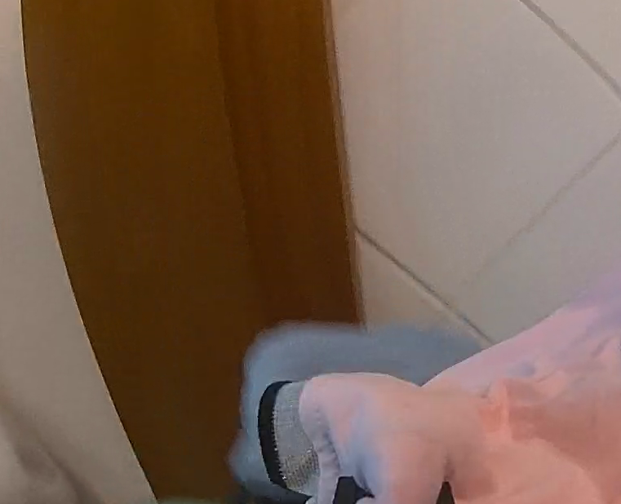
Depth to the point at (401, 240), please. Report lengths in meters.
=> 0.731m
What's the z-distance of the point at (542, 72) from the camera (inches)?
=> 24.1in
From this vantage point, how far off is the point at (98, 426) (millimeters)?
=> 956mm
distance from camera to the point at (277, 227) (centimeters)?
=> 63.2cm
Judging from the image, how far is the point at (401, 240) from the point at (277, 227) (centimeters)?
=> 20.1cm
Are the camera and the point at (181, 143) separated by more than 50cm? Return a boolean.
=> true
